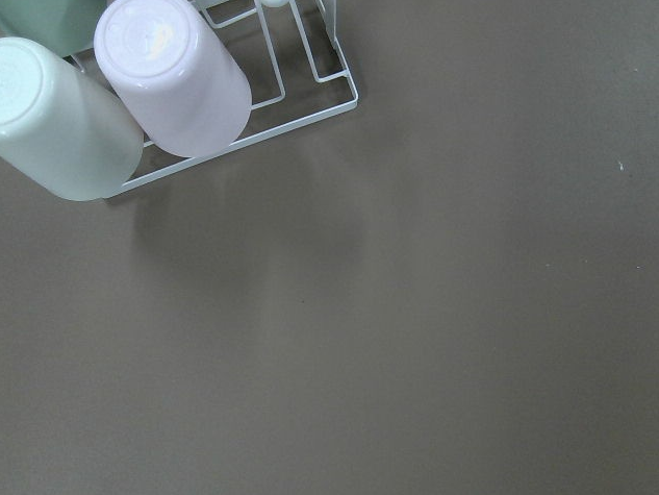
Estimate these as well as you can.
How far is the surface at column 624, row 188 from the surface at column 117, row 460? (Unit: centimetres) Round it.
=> 47
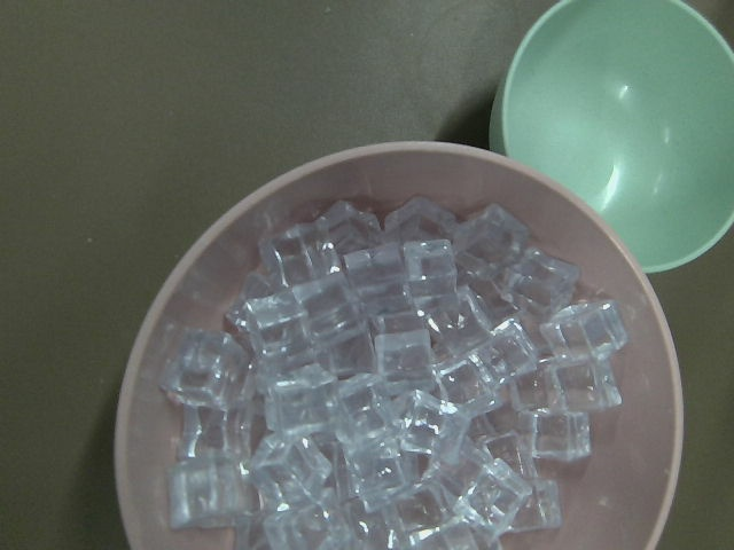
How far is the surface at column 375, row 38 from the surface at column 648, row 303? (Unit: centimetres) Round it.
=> 19
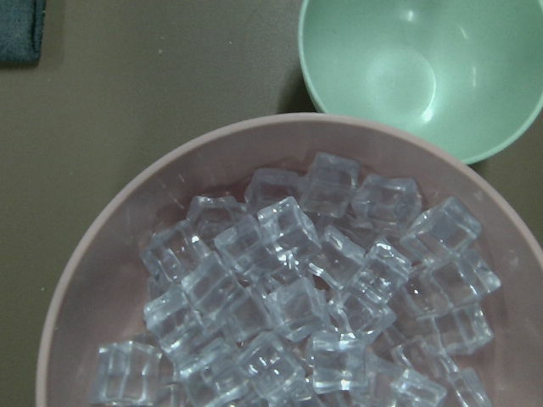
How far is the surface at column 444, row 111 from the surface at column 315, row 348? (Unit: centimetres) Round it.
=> 17
